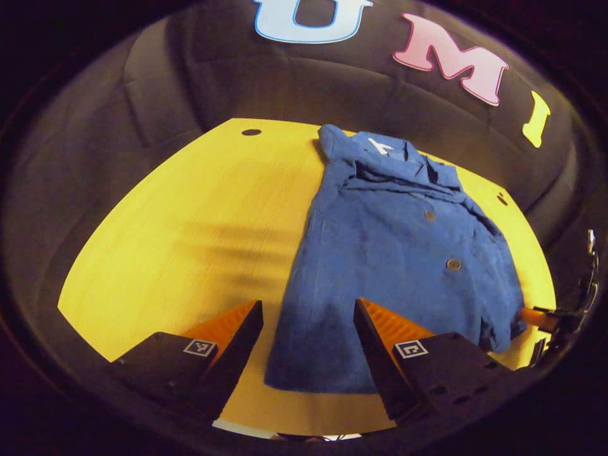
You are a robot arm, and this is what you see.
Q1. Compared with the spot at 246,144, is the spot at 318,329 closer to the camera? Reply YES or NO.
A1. YES

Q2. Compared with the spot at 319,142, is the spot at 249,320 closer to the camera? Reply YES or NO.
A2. YES

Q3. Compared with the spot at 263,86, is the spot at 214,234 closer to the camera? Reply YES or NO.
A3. YES

